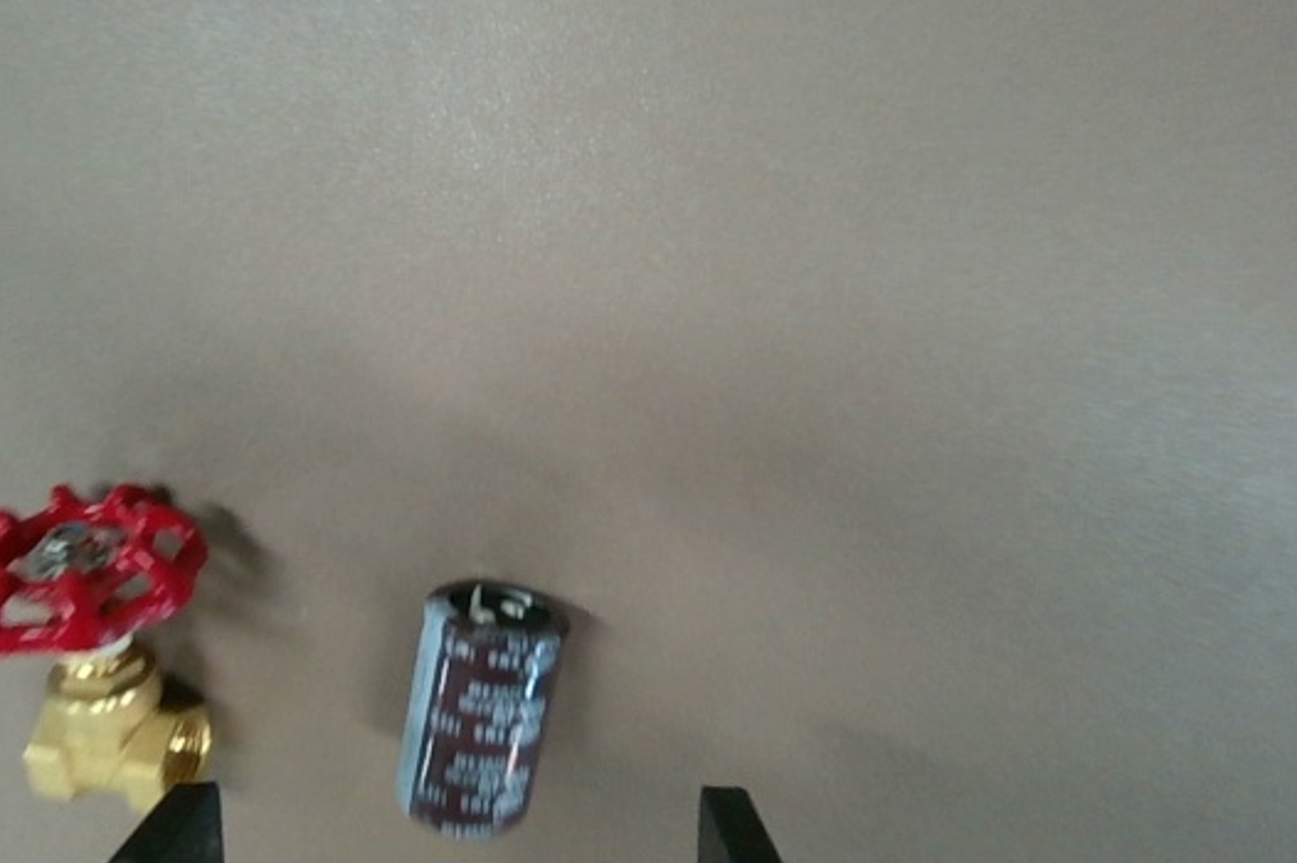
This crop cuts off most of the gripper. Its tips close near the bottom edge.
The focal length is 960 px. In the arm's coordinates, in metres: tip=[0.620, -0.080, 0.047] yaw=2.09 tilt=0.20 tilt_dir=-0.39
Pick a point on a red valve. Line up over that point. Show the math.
Red valve: pixel (80, 575)
Where the gripper would land: (489, 769)
Offset right in the picture ≈ -0.077 m
Offset up in the picture ≈ 0.042 m
Picture right, in the arm's axes = (cos(yaw), sin(yaw)) = (cos(2.09), sin(2.09)) = (-0.496, 0.868)
Picture up, in the arm's axes = (-sin(yaw), cos(yaw)) = (-0.868, -0.496)
Move = offset right * picture right + offset up * picture up = -0.077 * (-0.496, 0.868) + 0.042 * (-0.868, -0.496) = (0.002, -0.088) m
New position = tip + move = (0.620, -0.080) + (0.002, -0.088) = (0.622, -0.168) m
Length of the move = sqrt(0.002^2 + (-0.088)^2) = 0.088 m
Lined up already (within 0.02 m)? 0.088 >= 0.02, so no
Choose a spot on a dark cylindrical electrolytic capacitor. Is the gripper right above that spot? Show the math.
Dark cylindrical electrolytic capacitor: pixel (491, 644)
Where the gripper would land: (489, 769)
Offset right in the picture ≈ 0.001 m
Offset up in the picture ≈ 0.027 m
Picture right, in the arm's axes = (cos(yaw), sin(yaw)) = (cos(2.09), sin(2.09)) = (-0.496, 0.868)
Picture up, in the arm's axes = (-sin(yaw), cos(yaw)) = (-0.868, -0.496)
Move = offset right * picture right + offset up * picture up = 0.001 * (-0.496, 0.868) + 0.027 * (-0.868, -0.496) = (-0.024, -0.013) m
New position = tip + move = (0.620, -0.080) + (-0.024, -0.013) = (0.596, -0.093) m
Length of the move = sqrt((-0.024)^2 + (-0.013)^2) = 0.027 m
Lined up (within 0.02 m)? 0.027 >= 0.02, so no
